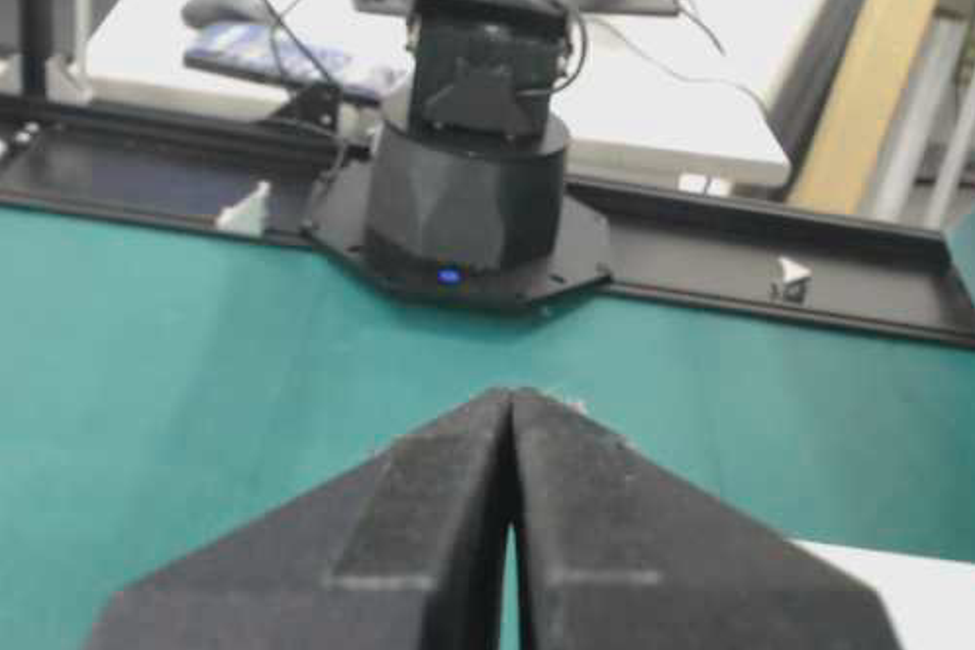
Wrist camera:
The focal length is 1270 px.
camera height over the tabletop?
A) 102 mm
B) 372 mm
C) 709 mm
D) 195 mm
B
